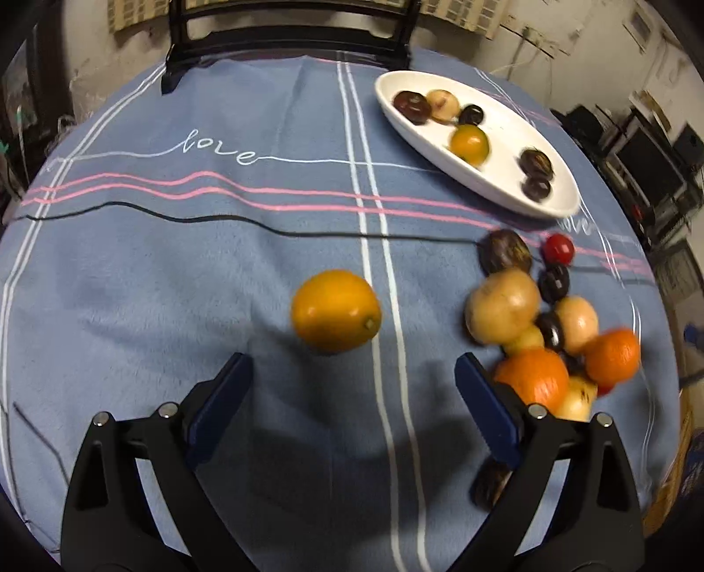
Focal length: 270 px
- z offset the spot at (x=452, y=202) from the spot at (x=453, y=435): 8.1 cm
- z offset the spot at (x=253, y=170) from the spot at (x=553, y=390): 7.7 cm
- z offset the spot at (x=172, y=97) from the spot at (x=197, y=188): 6.1 cm
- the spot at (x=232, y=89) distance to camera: 22.9 cm
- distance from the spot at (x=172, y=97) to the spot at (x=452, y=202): 33.0 cm
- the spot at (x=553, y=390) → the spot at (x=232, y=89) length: 38.0 cm
